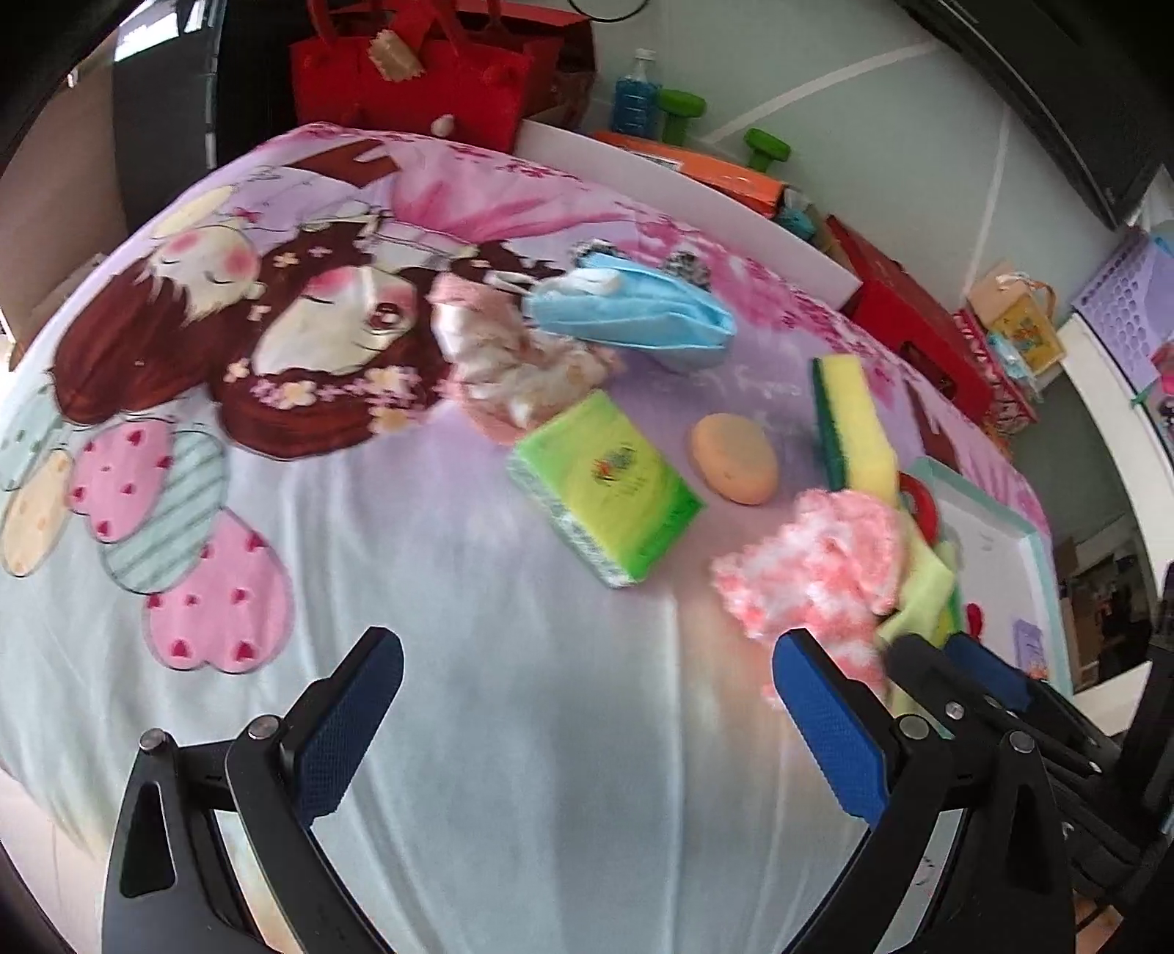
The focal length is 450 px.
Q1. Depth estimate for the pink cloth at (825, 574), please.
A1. ~15.1 centimeters.

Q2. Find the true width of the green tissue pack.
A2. ~6.3 centimeters.

